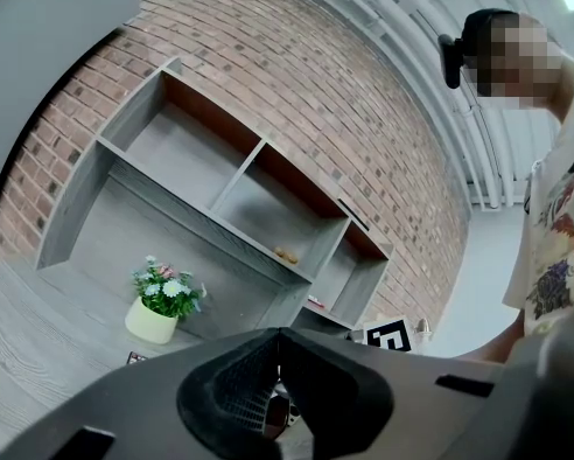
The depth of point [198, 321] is forty-five centimetres.
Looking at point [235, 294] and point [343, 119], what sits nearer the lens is point [235, 294].
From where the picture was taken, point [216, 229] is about forty-five centimetres away.
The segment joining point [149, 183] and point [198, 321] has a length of forty-one centimetres.
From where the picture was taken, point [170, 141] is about forty-one centimetres away.
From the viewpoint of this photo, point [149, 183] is thirty-seven centimetres away.
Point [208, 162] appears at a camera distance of forty-five centimetres.
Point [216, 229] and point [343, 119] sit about sixty-six centimetres from each other.
